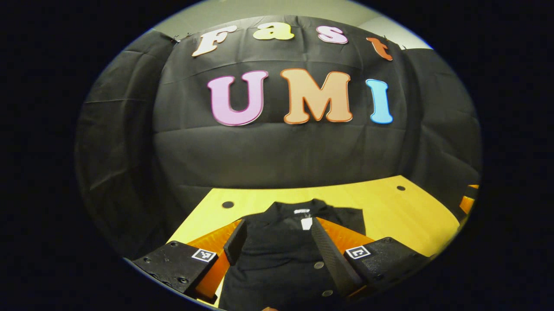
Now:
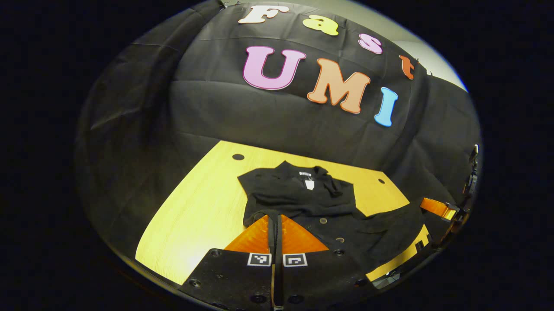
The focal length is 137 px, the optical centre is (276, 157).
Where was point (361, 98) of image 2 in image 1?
[348, 101]
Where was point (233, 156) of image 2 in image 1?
[222, 205]
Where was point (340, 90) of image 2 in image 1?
[320, 100]
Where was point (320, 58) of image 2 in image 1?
[283, 70]
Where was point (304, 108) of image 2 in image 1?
[287, 134]
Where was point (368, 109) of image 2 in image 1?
[361, 111]
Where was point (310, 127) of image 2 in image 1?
[301, 153]
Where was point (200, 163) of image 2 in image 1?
[190, 218]
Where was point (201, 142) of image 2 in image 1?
[196, 192]
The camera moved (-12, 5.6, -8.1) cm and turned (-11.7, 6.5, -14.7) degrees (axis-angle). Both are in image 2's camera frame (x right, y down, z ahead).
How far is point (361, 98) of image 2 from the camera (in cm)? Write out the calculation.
Same point in image 1: (348, 101)
Lens distortion: too large to triangulate
Depth ≈ 60.7 cm
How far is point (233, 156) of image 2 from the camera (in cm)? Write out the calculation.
Same point in image 1: (222, 205)
Lens distortion: too large to triangulate
Depth ≈ 58.5 cm
